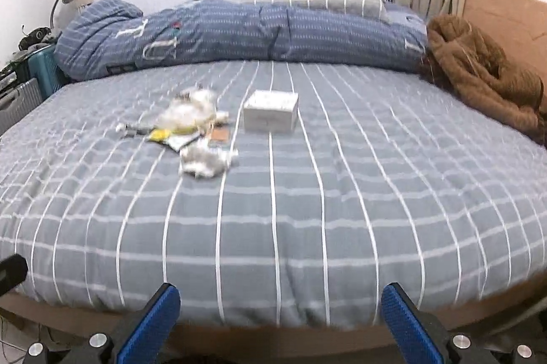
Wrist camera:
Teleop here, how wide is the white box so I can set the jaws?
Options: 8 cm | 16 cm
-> 8 cm
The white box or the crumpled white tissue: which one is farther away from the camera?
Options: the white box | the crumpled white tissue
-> the white box
